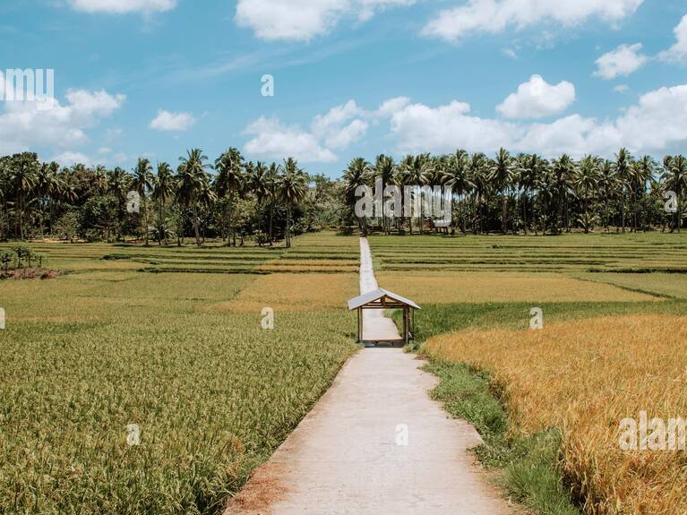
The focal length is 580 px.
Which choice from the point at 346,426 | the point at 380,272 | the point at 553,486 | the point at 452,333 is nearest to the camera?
the point at 553,486

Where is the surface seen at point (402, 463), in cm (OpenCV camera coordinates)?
(97, 329, 929)

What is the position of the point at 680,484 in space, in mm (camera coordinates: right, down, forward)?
(3805, 2564, 6255)

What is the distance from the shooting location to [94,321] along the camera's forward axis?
27.5 m

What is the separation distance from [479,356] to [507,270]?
3760 cm

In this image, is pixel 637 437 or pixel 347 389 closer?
pixel 637 437

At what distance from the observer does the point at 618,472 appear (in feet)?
22.2

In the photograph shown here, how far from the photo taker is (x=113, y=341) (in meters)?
20.9

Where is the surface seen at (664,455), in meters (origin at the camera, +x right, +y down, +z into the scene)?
(4.14, 2.56, 7.16)

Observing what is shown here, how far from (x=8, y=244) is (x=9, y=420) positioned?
8223 cm

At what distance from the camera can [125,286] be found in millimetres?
43831

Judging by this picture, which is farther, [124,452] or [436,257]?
[436,257]

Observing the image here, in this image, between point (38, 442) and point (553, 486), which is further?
point (38, 442)

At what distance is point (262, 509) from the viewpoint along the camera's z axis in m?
7.73

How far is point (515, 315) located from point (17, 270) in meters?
41.6

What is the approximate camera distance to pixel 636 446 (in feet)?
25.0

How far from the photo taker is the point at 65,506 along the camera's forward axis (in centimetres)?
731

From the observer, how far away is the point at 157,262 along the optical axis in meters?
60.2

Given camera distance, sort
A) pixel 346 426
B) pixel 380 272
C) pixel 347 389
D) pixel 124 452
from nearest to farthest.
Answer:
pixel 124 452 → pixel 346 426 → pixel 347 389 → pixel 380 272

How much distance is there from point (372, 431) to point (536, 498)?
4427 millimetres

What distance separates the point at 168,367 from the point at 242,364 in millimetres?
1880

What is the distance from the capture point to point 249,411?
1160 cm

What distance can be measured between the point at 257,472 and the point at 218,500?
1.33 m
